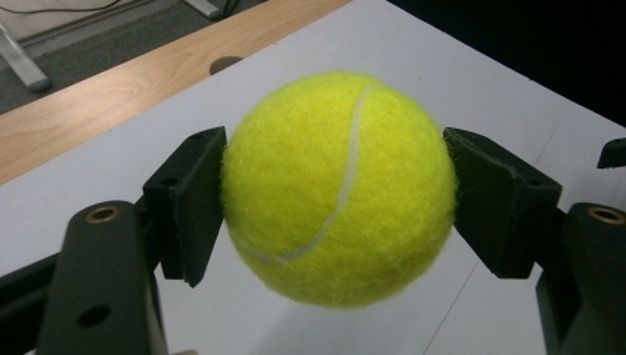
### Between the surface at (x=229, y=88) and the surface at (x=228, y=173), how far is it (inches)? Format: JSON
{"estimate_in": 9.9}

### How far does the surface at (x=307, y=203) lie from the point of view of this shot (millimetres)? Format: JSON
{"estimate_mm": 80}

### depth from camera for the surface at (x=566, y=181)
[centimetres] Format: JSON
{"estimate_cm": 30.4}

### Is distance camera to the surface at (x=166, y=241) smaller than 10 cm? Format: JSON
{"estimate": true}

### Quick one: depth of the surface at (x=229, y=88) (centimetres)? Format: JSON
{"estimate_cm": 32.2}

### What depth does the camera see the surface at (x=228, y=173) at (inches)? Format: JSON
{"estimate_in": 3.7}

